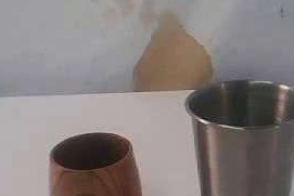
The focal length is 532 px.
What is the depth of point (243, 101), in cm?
40.2
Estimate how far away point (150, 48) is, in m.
0.70
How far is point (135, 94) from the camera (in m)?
0.71
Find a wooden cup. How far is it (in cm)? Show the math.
Location: (93, 190)
Endpoints: (50, 190), (141, 190)
Size in the image = 141 − 50 = 91 px
Physical size ≈ 6.9 cm
Depth = focal length × physical size / size in the image = 532 × 6.9 / 91 = 40.3 cm
